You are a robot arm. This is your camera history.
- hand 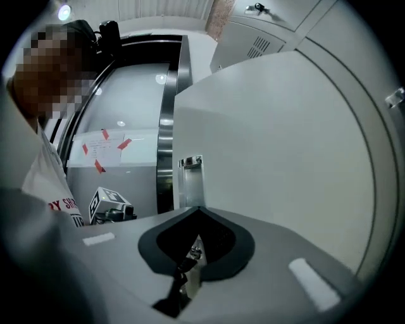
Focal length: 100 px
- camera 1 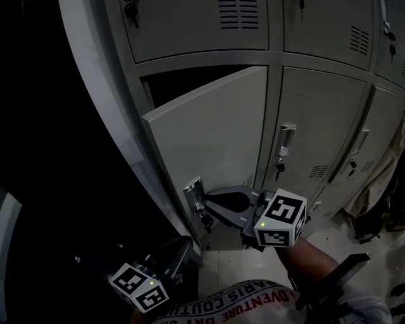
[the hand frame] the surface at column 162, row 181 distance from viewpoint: 44.8 centimetres
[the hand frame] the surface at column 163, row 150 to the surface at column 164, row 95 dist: 44.2 centimetres
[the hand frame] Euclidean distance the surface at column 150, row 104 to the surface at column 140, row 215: 69.2 centimetres
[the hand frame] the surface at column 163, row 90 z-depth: 63.1 centimetres
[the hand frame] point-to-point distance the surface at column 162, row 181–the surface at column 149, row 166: 10.6 centimetres
